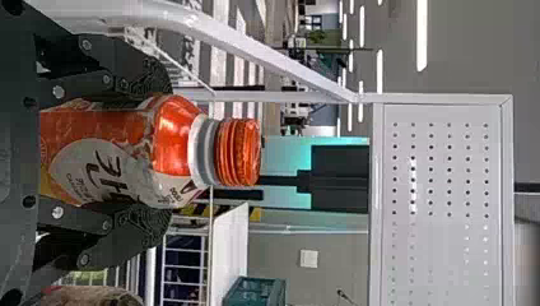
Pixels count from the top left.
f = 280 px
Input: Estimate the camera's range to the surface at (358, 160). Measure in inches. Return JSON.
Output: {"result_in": 52.0}
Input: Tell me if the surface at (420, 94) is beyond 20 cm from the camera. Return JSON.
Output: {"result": true}
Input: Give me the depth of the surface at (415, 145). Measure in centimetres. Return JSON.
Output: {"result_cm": 40.2}
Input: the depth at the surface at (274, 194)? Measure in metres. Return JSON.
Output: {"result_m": 2.118}
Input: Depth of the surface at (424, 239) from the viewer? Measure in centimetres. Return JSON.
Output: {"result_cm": 39.7}
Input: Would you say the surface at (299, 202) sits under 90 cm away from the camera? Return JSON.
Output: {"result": false}
